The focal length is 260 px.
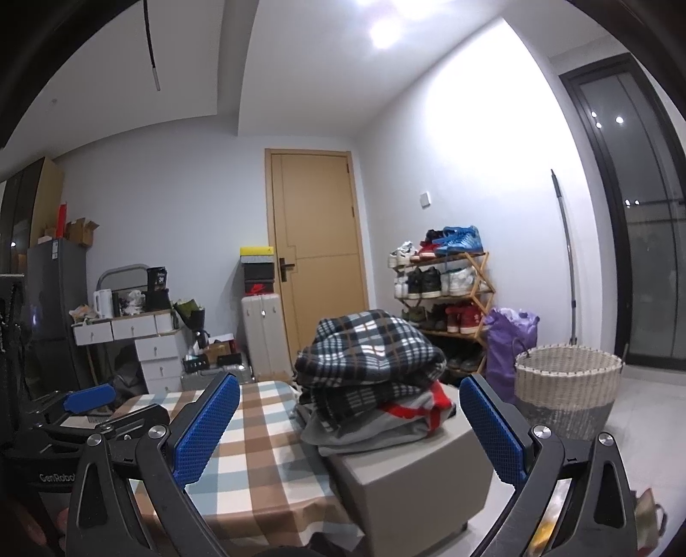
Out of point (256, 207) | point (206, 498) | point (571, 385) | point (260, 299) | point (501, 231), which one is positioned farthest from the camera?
point (256, 207)

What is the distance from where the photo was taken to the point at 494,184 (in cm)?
110.7

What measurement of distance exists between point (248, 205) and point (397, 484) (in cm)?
226.5

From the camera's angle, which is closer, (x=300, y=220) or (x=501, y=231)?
(x=501, y=231)

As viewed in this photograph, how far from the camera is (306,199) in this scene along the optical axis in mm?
2290

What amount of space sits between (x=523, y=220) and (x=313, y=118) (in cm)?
192.7

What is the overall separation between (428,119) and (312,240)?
1.421 metres

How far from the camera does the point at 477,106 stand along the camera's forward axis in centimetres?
103.4

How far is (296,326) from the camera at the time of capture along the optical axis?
2.276 m

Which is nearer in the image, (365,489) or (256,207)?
(365,489)

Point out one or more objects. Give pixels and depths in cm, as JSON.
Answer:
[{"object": "box", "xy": [412, 480], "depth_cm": 34.2}]

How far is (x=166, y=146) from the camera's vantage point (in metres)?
1.686

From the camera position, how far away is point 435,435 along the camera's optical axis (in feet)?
1.343

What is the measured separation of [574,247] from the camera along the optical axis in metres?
0.785

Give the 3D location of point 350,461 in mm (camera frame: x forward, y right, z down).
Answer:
(366, -1, 263)

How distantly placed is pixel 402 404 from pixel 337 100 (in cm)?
221.6

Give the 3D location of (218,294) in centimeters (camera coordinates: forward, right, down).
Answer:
(198.9, -109.2, -2.3)

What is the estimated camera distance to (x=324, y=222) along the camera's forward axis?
2.370 m
